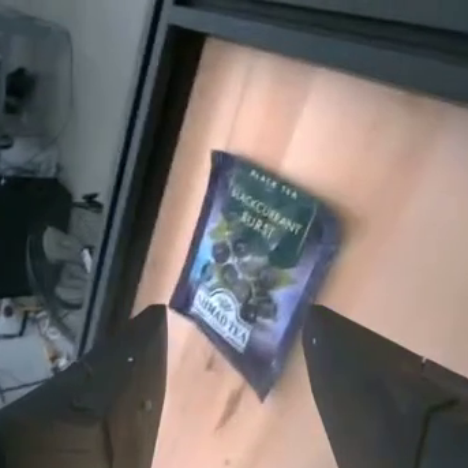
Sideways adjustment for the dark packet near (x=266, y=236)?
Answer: 0.5 inches to the right
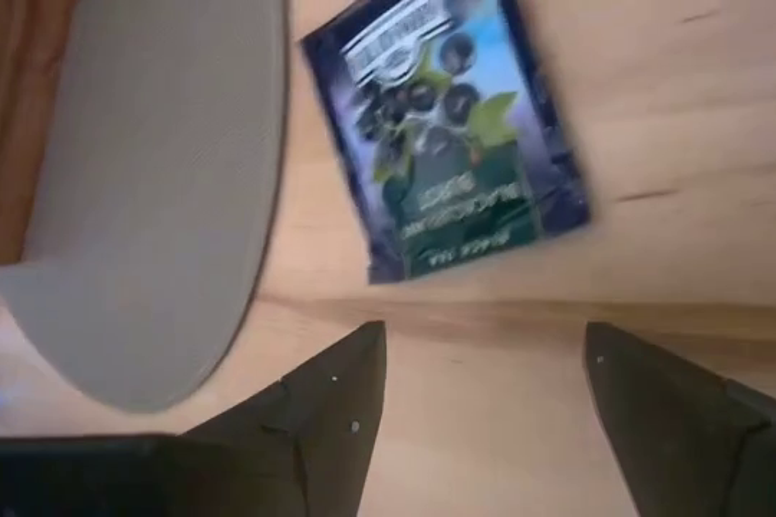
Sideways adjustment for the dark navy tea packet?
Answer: 0.3 inches to the left
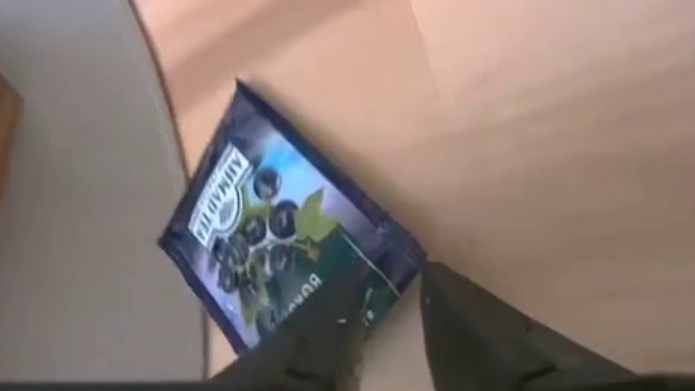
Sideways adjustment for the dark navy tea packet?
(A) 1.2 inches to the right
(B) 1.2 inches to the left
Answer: B
